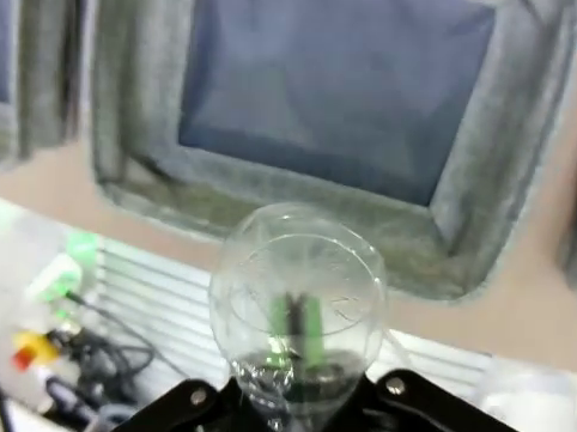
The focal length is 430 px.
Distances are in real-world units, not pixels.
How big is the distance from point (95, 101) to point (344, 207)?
196 mm

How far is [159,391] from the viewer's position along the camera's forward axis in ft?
2.36

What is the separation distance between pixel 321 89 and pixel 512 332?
27.2cm

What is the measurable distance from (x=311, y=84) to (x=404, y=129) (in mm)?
73

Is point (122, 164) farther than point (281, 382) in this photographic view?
Yes

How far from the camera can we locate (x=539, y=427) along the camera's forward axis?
18.14 inches

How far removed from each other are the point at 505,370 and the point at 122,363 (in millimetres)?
612

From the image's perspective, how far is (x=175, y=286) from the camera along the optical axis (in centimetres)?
60.3

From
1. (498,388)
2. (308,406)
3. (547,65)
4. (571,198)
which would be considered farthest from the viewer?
(498,388)

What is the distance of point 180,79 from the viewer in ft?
1.05

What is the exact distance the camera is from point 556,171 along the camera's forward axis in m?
0.29

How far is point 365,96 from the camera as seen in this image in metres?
0.30

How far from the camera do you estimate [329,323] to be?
102mm

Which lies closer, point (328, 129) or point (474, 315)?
point (328, 129)

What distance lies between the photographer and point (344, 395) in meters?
0.09

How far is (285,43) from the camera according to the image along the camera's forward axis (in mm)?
292

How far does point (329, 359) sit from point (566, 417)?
0.57 m

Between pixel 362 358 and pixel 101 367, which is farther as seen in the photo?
pixel 101 367

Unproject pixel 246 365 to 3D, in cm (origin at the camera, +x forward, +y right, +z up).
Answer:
(9.9, -1.0, -3.5)

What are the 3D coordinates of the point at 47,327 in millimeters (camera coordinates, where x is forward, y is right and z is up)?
(627, -392, -181)

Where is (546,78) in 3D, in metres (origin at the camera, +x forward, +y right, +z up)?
(0.216, 0.150, 0.080)

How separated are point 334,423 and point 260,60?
0.27 metres

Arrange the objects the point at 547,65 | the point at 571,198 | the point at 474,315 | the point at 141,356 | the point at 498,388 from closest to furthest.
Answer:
1. the point at 547,65
2. the point at 571,198
3. the point at 474,315
4. the point at 498,388
5. the point at 141,356
